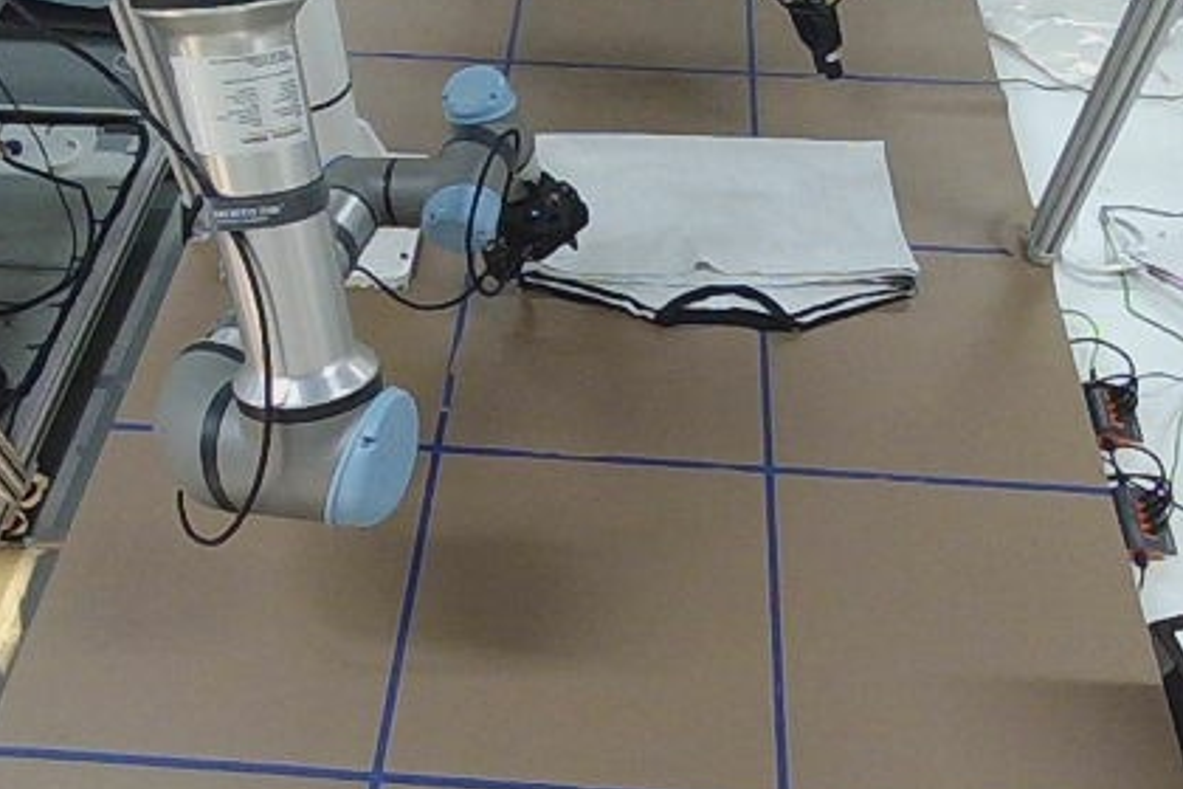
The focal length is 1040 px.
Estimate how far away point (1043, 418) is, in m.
1.285
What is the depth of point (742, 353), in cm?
134.8
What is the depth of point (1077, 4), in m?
1.978
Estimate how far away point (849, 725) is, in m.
1.056
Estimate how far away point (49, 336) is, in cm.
231.9
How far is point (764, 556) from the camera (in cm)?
117.2
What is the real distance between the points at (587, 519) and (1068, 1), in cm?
155.0
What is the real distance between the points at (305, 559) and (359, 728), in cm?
21.5
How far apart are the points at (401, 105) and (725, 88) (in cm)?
52.0
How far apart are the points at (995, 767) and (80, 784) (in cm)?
90.1
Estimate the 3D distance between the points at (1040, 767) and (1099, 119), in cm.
77.0
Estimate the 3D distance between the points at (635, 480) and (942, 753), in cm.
44.5
